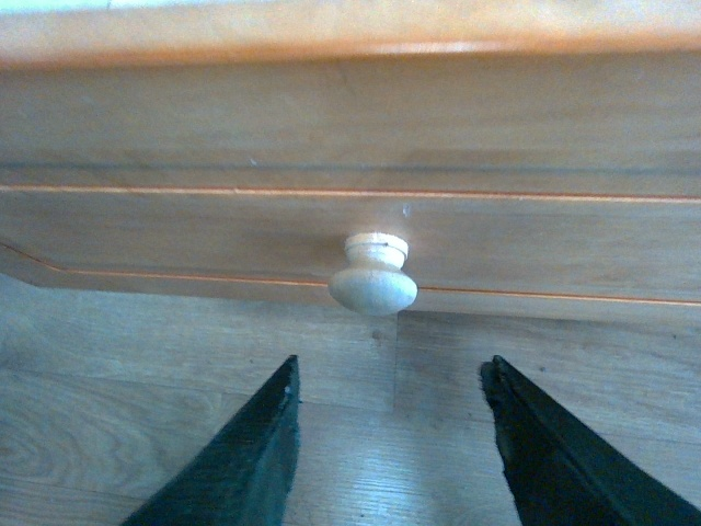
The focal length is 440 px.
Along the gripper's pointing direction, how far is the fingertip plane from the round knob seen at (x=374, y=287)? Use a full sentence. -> Only counting the approach direction, the round knob seen at (x=374, y=287) is forward of the fingertip plane by 6 millimeters.
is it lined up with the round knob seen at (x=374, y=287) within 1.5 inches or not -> Yes.
